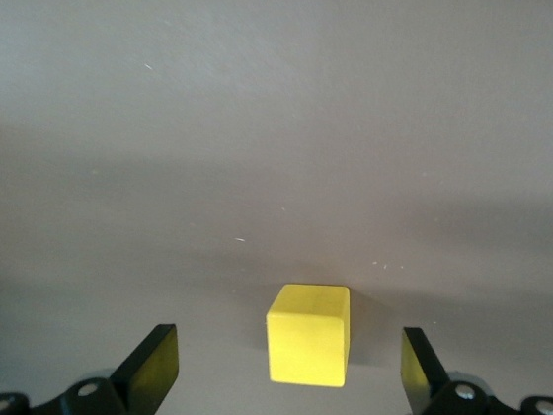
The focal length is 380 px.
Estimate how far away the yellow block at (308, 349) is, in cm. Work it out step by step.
Physical size: about 6.6 cm
Opposite edges: (308, 285), (308, 384)
Apparent size = 384 - 285 = 99 px
Depth = focal length * physical size / apparent size = 380 * 6.6 / 99 = 25.3 cm
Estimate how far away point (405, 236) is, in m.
0.27
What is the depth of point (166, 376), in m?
0.14
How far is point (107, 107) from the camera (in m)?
0.29
